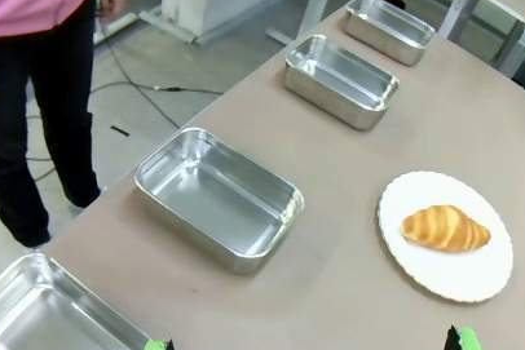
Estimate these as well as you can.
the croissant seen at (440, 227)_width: 6.4 centimetres
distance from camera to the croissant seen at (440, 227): 61.1 centimetres
